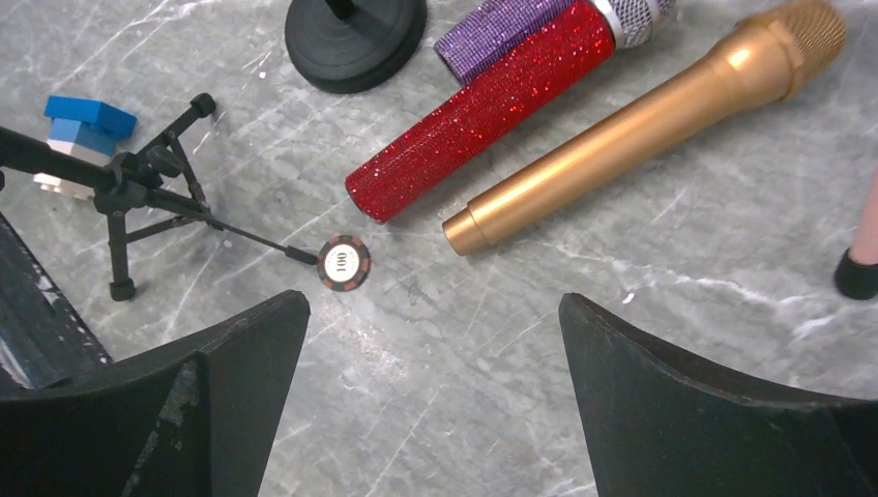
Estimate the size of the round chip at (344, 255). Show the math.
Actual size ≈ 3.9 cm
Endpoints: (344, 235), (344, 291)
Size in pixels = 291 - 235 = 56 px
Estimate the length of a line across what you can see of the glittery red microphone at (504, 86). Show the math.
Actual size ≈ 3.7 cm
Endpoints: (491, 67), (525, 117)
Size in pixels = √((525 - 491)² + (117 - 67)²) = 60 px
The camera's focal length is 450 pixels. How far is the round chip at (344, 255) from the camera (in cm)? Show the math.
Depth = focal length × actual size / size in pixels = 450 × 3.9 / 56 = 31.3 cm
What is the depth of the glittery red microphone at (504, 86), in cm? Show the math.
Depth = focal length × actual size / size in pixels = 450 × 3.7 / 60 = 27.8 cm
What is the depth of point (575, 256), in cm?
27.6
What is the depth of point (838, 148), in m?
0.249
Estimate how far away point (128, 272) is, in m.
0.368
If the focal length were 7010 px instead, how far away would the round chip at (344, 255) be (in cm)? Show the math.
Depth = focal length × actual size / size in pixels = 7010 × 3.9 / 56 = 488.2 cm
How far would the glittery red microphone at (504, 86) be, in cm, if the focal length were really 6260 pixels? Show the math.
Depth = focal length × actual size / size in pixels = 6260 × 3.7 / 60 = 386.0 cm
